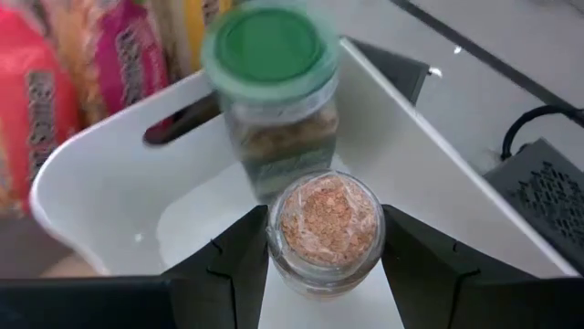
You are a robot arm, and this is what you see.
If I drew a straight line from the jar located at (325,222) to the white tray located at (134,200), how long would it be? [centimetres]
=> Roughly 11.0 cm in a straight line.
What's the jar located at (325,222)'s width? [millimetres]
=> I'd say 38 mm.
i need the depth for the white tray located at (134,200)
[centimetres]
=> That's 15.2 cm.
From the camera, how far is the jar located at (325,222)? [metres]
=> Close to 0.090 m.
